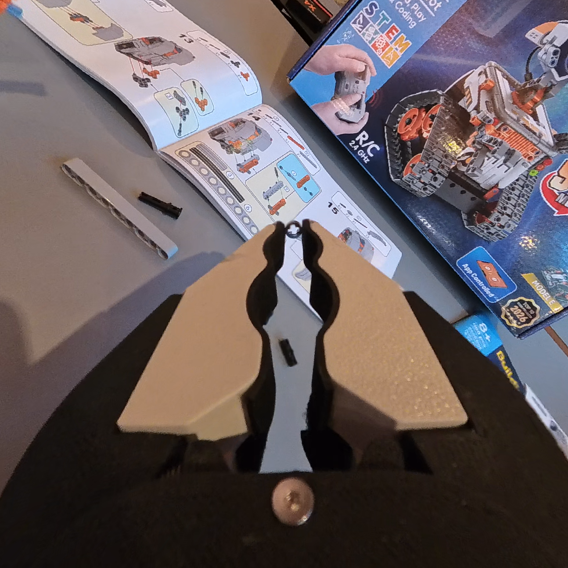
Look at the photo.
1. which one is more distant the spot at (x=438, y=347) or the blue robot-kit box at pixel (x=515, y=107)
It would be the blue robot-kit box at pixel (x=515, y=107).
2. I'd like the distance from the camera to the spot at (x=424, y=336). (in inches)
I'd estimate 3.2 inches.
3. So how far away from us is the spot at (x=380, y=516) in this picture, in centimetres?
5.1 centimetres, roughly.
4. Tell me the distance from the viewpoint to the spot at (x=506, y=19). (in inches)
9.4 inches, roughly.
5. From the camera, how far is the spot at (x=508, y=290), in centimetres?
The spot at (x=508, y=290) sits about 31.0 centimetres away.
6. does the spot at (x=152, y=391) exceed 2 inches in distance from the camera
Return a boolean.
True
